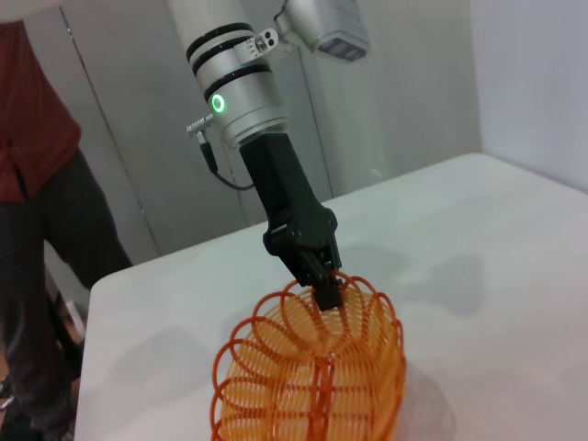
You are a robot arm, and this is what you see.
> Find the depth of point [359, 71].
1.493 metres
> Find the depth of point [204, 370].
0.527 metres
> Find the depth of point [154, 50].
1.753 metres
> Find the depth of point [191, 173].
1.958 metres
